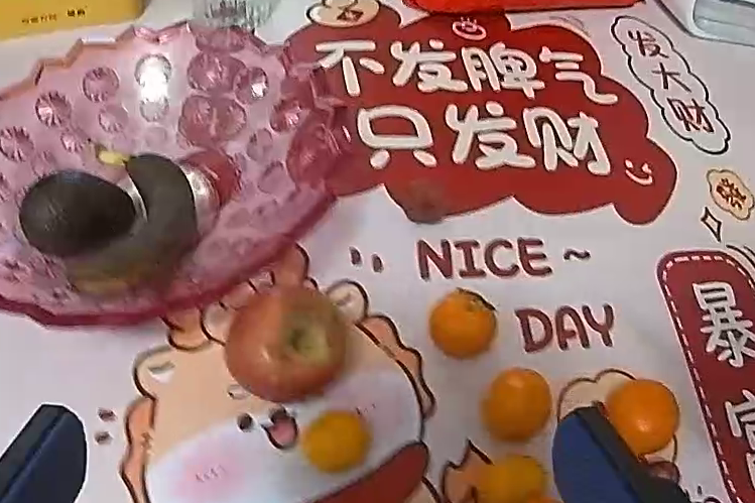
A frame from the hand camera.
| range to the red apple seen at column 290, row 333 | 12 inches |
